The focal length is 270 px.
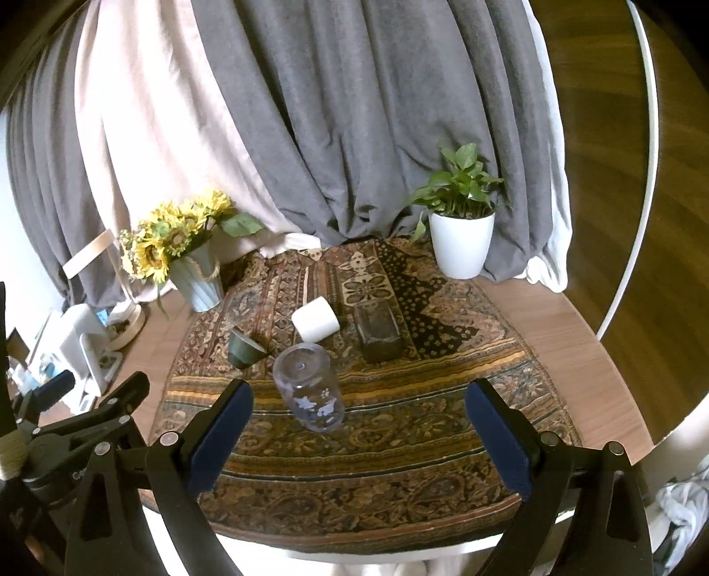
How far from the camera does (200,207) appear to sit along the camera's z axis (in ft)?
1.597

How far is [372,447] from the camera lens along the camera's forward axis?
313mm

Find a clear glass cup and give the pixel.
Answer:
[309,388]

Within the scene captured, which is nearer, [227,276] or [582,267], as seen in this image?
[582,267]

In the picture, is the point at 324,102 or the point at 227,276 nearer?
the point at 324,102

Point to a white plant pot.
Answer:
(461,246)

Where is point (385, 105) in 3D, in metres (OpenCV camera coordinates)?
(0.059, -0.429, 0.473)

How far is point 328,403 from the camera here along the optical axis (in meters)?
0.290

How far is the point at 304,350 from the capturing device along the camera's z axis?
297 mm

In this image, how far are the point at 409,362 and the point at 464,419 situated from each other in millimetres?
128

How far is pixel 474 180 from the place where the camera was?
0.446m

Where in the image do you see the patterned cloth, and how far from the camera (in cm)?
[399,443], 31.3 cm

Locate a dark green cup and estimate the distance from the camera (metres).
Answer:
(244, 349), 0.415 metres

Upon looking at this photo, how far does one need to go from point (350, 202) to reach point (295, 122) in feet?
0.753

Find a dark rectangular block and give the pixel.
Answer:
(378, 330)

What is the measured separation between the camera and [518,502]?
0.701ft

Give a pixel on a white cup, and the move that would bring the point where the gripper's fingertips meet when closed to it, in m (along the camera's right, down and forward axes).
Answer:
(315,324), offset (-0.071, -0.003, 0.316)

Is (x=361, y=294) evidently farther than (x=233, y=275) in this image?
No

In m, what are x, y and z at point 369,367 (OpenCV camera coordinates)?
(0.018, 0.098, 0.416)

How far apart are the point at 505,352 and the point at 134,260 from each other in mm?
721

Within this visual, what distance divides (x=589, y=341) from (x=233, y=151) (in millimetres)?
871

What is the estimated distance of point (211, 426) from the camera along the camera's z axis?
0.077 meters

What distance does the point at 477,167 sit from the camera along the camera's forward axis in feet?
1.513
